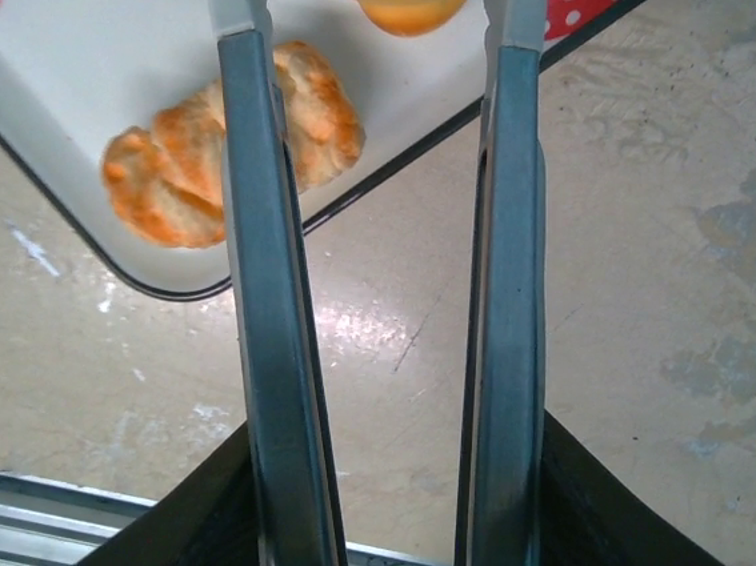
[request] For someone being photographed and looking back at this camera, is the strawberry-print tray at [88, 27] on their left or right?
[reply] right
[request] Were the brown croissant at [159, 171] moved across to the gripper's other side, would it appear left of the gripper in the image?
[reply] no
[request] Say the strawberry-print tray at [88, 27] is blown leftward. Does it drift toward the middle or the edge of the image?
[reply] the edge
